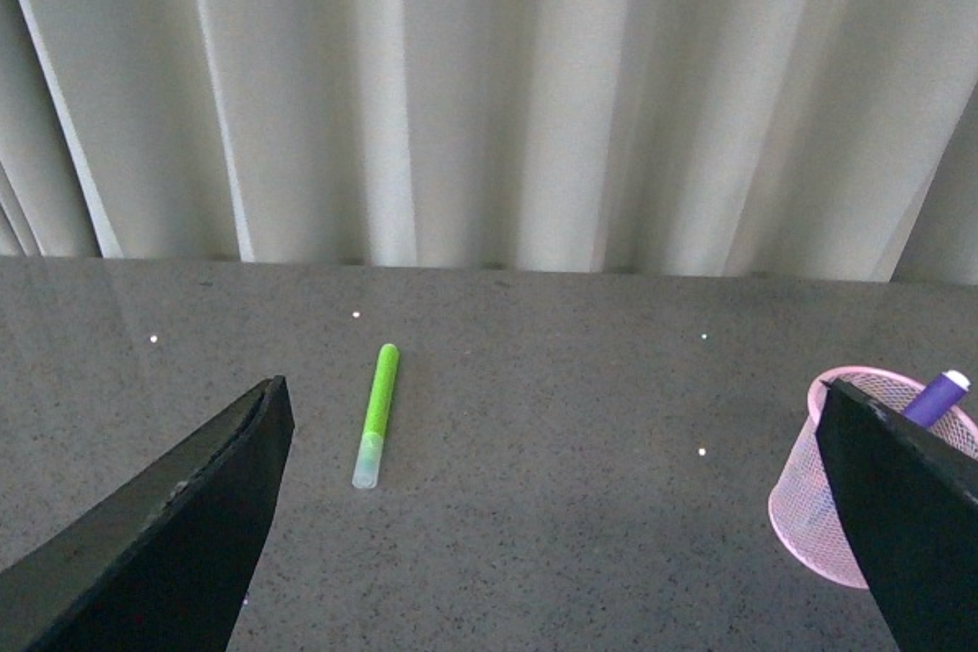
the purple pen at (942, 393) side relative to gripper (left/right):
right
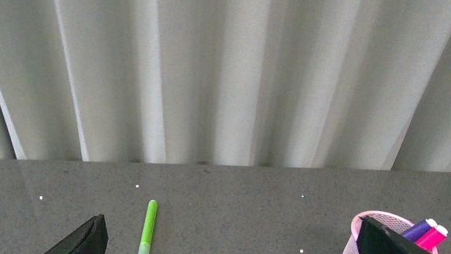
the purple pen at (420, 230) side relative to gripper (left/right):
right
